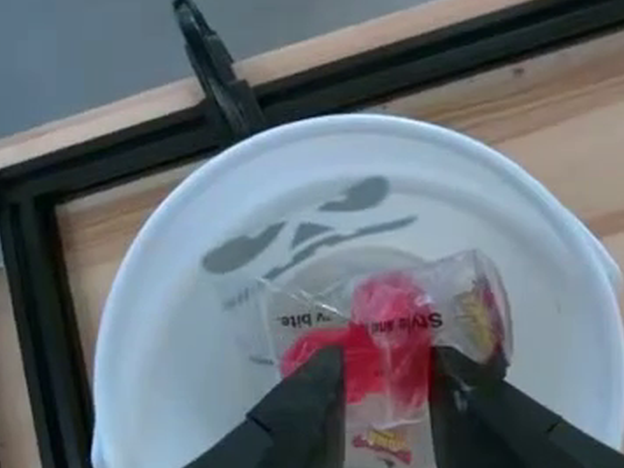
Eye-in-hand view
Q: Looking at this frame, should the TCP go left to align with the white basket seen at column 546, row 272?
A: no
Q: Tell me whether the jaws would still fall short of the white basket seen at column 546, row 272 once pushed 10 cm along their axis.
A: no
